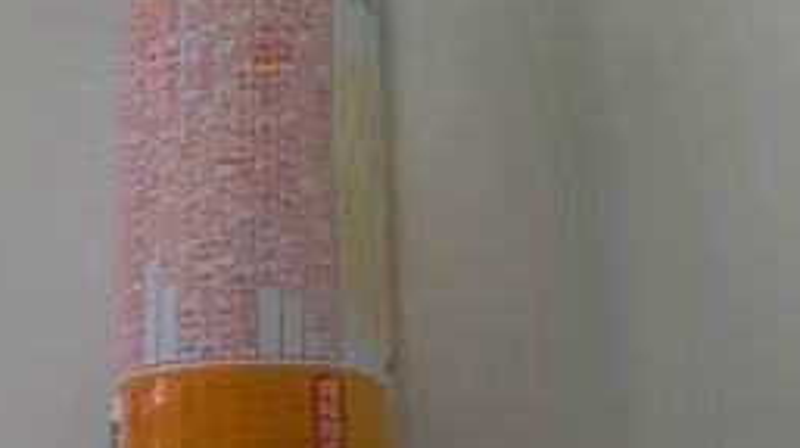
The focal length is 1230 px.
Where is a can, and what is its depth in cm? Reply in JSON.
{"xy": [250, 415], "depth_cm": 20.4}
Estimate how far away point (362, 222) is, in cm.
22.6
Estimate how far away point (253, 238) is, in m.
0.213
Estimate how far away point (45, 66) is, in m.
0.300
